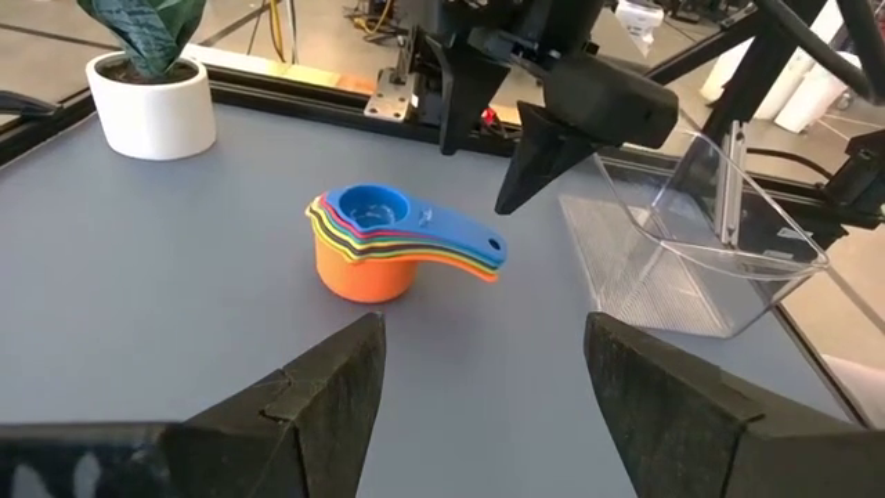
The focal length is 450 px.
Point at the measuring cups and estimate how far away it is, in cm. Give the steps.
Position in the image: (380, 246)
Edge pixels: (314, 253), (478, 223)
Apparent span = √((478 − 314)² + (253 − 223)²) = 167 px
Physical span ≈ 12.0 cm
Depth = focal length × physical span ÷ apparent span = 450 × 12.0 ÷ 167 = 32.3 cm
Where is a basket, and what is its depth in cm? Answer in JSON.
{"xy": [692, 251], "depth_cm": 29.7}
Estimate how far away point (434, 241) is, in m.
0.31
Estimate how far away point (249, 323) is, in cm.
30.5
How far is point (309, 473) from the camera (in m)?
0.06
